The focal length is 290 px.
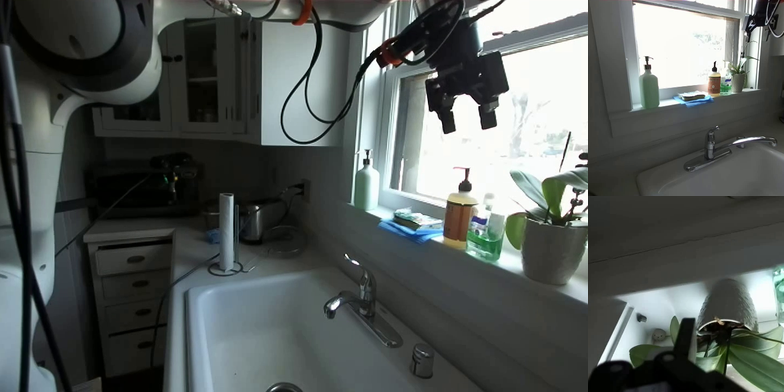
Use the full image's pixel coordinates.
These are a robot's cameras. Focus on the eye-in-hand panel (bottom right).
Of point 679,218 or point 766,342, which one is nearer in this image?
point 766,342

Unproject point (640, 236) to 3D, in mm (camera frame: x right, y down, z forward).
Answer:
(-102, -129, 679)

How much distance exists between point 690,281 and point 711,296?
6.2 centimetres

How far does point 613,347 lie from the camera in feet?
1.45

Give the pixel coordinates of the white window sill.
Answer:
[763, 295]

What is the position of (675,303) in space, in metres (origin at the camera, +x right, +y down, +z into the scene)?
(-0.017, 0.016, 0.488)

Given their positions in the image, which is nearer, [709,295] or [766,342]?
[766,342]

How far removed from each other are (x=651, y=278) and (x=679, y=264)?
59mm

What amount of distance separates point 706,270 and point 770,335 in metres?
0.17

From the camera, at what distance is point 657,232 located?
668 mm

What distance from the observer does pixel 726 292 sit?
1.355 ft

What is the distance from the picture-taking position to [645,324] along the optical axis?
0.53 meters

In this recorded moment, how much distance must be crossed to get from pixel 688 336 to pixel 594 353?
1.058 ft

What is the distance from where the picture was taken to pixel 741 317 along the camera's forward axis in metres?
0.36

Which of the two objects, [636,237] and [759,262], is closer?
[759,262]

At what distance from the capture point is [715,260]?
50.8cm

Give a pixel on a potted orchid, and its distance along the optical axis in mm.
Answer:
(728, 305), 383 mm

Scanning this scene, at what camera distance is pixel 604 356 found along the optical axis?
421mm

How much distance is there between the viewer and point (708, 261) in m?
0.51
